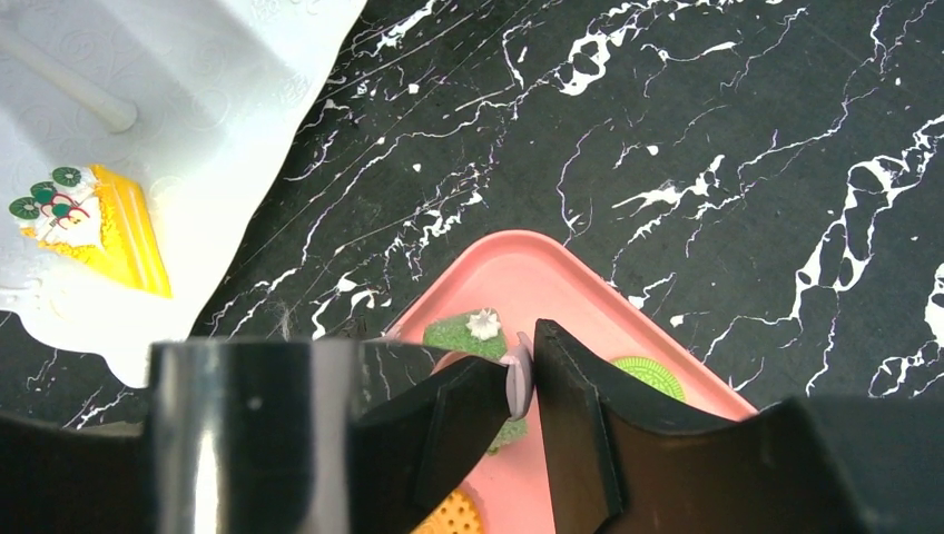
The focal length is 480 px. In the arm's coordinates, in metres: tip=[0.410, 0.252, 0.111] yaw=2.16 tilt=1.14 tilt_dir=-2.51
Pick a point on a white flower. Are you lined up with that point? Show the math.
White flower: at (472, 332)
Going straight down, the gripper lands at: (463, 346)
Gap right in the picture ≈ 0.004 m
Gap up in the picture ≈ 0.006 m
Picture right, in the arm's axes = (cos(yaw), sin(yaw)) = (cos(2.16), sin(2.16)) = (-0.556, 0.831)
Picture up, in the arm's axes = (-sin(yaw), cos(yaw)) = (-0.831, -0.556)
Move = gap right × picture right + gap up × picture up = 0.004 × (-0.556, 0.831) + 0.006 × (-0.831, -0.556) = (-0.007, 0.000) m
Goal = tip + move = (0.410, 0.252) + (-0.007, 0.000) = (0.403, 0.252) m
Length of the move = √((-0.007)² + 0.000²) = 0.007 m
Lined up (within 0.02 m)? 0.007 < 0.02, so yes
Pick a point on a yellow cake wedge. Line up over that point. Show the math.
Yellow cake wedge: at (101, 223)
Going straight down, the gripper lands at: (463, 346)
Gap right in the picture ≈ -0.176 m
Gap up in the picture ≈ 0.064 m
Picture right, in the arm's axes = (cos(yaw), sin(yaw)) = (cos(2.16), sin(2.16)) = (-0.556, 0.831)
Picture up, in the arm's axes = (-sin(yaw), cos(yaw)) = (-0.831, -0.556)
Move = gap right × picture right + gap up × picture up = -0.176 × (-0.556, 0.831) + 0.064 × (-0.831, -0.556) = (0.045, -0.182) m
Goal = tip + move = (0.410, 0.252) + (0.045, -0.182) = (0.455, 0.070) m
Length of the move = √(0.045² + (-0.182)²) = 0.187 m
Lined up before moving (within 0.02 m)? 0.187 ≥ 0.02, so no
